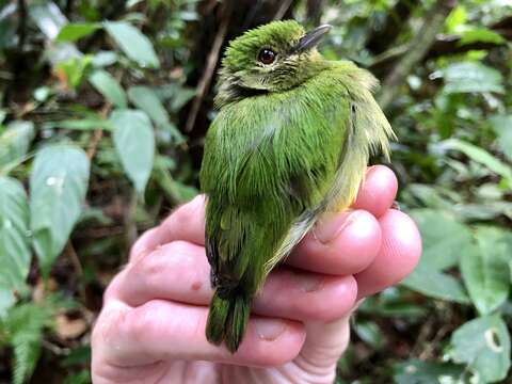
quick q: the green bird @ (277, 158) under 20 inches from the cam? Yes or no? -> Yes.
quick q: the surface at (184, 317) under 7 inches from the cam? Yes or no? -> No.
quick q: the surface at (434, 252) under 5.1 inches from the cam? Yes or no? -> No.
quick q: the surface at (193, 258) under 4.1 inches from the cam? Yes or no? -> No.
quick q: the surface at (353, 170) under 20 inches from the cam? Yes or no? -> Yes.
